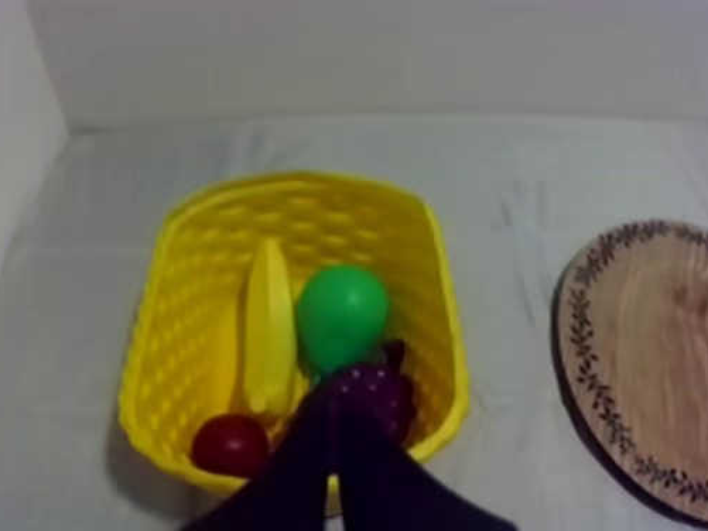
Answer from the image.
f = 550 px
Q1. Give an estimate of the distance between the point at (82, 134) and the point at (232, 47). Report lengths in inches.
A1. 8.9 inches

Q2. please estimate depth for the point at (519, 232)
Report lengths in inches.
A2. 19.3 inches

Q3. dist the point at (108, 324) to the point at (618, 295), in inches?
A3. 17.2 inches

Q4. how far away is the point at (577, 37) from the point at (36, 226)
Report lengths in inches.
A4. 25.1 inches

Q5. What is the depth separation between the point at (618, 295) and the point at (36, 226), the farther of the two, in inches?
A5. 3.2 inches

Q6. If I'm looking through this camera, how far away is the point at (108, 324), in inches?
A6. 17.0 inches

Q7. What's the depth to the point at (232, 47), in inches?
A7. 22.1 inches

